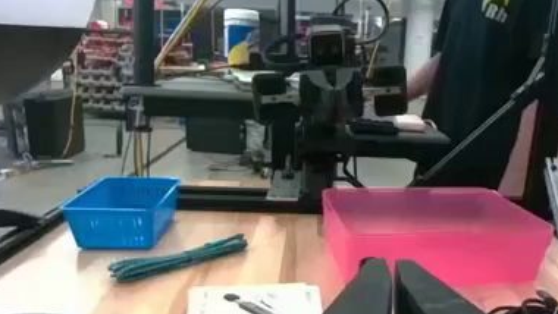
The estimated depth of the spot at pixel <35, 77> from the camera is 30.6 cm.
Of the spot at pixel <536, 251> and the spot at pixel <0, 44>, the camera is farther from the spot at pixel <536, 251>.
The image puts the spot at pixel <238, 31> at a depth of 152.0 cm.
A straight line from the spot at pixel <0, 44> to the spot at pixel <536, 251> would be 52.1 cm long.
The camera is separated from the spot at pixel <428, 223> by 63.8 cm.
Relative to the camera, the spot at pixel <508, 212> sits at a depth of 59.8 cm.
